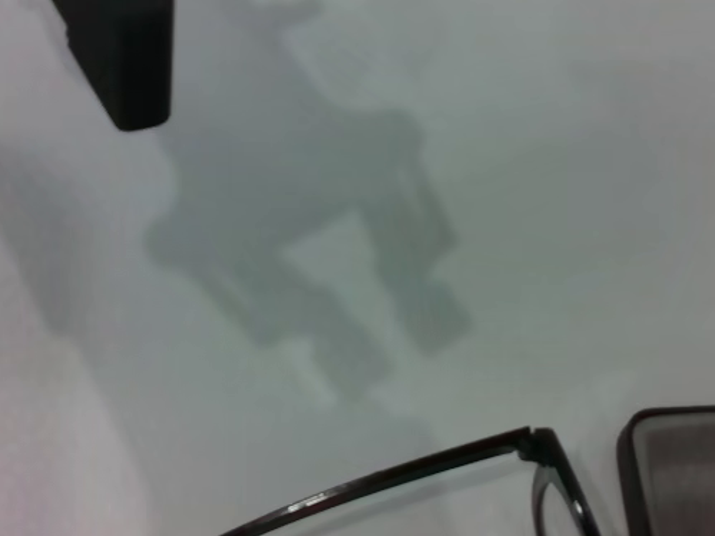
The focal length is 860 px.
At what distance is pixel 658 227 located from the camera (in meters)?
0.275

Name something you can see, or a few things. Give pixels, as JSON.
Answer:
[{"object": "glasses", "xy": [357, 483]}]

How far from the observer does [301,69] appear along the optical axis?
0.983 ft

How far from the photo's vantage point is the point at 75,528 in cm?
24.3

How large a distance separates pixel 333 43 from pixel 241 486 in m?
0.153

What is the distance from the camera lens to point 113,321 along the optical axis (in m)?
0.267

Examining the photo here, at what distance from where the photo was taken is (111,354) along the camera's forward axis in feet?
0.862

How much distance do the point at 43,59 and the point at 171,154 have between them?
0.199ft

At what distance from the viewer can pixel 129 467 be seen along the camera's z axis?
249 mm

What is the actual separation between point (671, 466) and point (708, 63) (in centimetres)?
14.3

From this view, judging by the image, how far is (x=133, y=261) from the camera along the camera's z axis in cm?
27.4

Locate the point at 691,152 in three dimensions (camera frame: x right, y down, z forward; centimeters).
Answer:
(11.0, -3.8, 28.5)

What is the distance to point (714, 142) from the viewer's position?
0.942ft

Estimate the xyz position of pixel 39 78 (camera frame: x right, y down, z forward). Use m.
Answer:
(-0.107, -0.064, 0.303)

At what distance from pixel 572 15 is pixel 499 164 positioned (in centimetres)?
6.6
